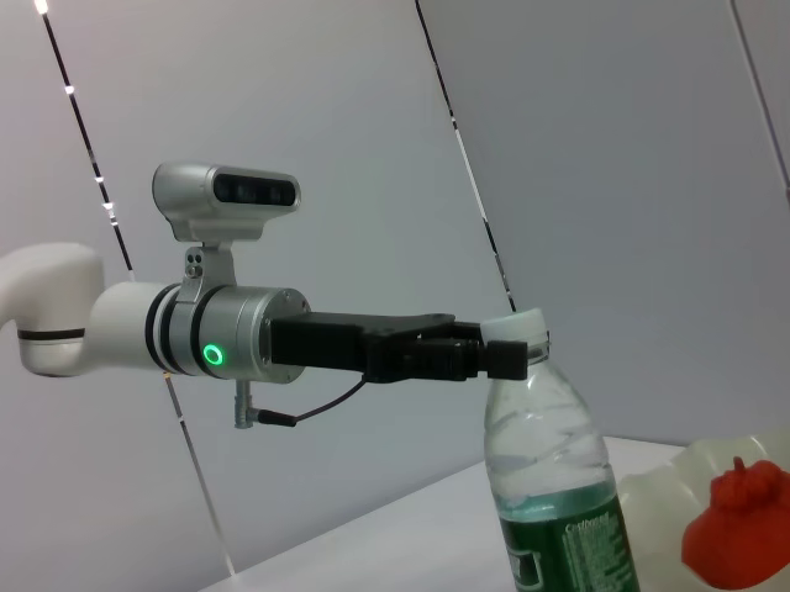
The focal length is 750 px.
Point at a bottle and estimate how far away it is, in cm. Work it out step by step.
Location: (547, 456)
Opposite edges: (489, 474), (604, 445)
Apparent span = sqrt((604 - 489)^2 + (474 - 445)^2) = 119 px
Physical span ≈ 5.8 cm
Depth = focal length * physical span / apparent span = 750 * 5.8 / 119 = 36.6 cm
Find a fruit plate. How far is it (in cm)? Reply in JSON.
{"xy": [664, 498], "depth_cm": 51.9}
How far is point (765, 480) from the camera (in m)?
0.426
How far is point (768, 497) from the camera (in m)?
0.422
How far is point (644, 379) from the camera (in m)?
0.747
